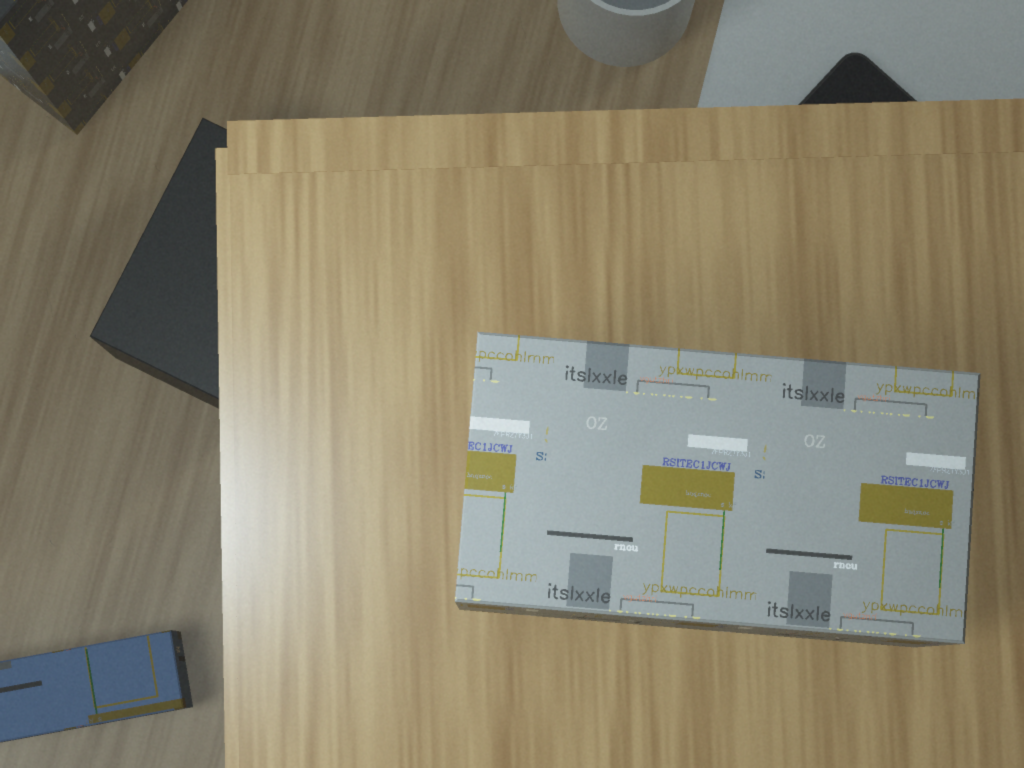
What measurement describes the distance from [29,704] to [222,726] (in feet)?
0.350

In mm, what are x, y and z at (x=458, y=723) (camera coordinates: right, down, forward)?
(-15, 97, 677)

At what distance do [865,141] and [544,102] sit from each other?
0.652 metres

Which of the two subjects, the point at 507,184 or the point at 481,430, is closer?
the point at 481,430

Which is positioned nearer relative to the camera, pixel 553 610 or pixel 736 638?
pixel 553 610

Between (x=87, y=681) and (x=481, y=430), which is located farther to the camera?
(x=87, y=681)

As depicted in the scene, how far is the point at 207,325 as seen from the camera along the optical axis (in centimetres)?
123.3

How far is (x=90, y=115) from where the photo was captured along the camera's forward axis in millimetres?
1330

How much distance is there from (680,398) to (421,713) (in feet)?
0.430

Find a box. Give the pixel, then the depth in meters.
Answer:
[718, 491], 0.609 meters

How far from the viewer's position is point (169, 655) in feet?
4.128

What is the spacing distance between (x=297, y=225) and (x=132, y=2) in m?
0.605

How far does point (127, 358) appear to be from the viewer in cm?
126.3

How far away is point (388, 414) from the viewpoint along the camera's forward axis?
68.7cm

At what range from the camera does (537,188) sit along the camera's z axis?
2.283 feet

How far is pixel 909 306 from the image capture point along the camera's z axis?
0.692 meters

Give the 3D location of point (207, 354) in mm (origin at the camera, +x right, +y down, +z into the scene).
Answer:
(-158, -15, 1231)

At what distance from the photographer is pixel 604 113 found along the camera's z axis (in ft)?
2.291
